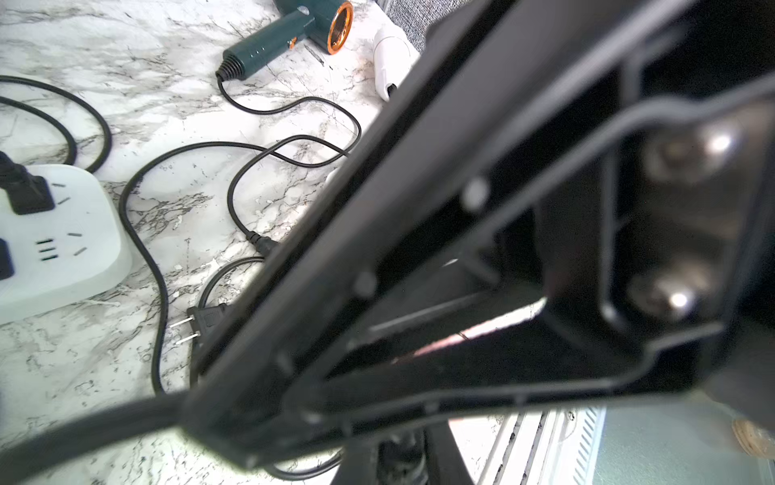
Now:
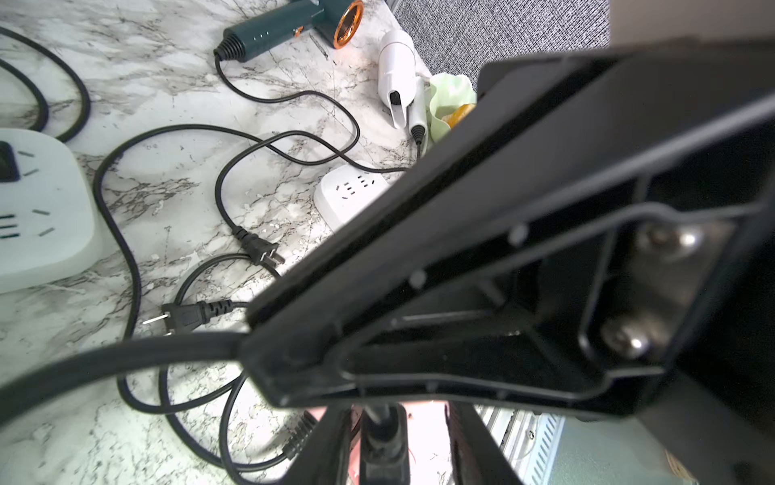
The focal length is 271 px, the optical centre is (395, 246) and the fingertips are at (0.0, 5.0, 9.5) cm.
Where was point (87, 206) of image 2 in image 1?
[114, 226]
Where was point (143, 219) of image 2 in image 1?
[164, 234]
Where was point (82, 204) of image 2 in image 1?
[109, 224]
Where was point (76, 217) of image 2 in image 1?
[105, 236]
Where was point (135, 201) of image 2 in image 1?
[157, 219]
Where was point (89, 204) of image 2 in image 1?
[115, 224]
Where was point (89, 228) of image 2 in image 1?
[117, 245]
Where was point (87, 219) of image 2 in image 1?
[114, 237]
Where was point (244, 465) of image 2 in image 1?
[288, 473]
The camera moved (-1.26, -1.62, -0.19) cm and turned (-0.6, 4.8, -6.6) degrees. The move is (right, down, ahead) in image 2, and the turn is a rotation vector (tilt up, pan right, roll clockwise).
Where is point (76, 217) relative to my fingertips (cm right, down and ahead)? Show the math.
Same point in image 1: (105, 236)
Lens distortion: small, but non-square pixels can throw off triangulation
Depth: about 17.9 cm
Right of the camera = (x - centre x) * depth / focal length = (76 - 395) * 17.9 / 271 = -21.1 cm
Down from the camera = (y - centre y) * depth / focal length = (217 - 246) * 17.9 / 271 = -1.9 cm
Offset = (right, down, depth) - fingertips = (-21.1, -1.9, 17.9) - (0.0, 5.0, 9.5) = (-21.1, -6.9, 8.4) cm
Would closing now pinch that exact spot? no
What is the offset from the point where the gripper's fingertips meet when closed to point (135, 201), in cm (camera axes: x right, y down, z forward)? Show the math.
Same point in image 1: (157, 219)
Lens distortion: small, but non-square pixels can throw off triangulation
Depth: about 22.4 cm
Right of the camera: about -21.6 cm
Down from the camera: about -3.5 cm
Offset = (right, down, depth) - fingertips = (-21.6, -3.5, 22.4) - (0.0, 5.0, 9.5) = (-21.6, -8.5, 12.9) cm
Would closing now pinch that exact spot? no
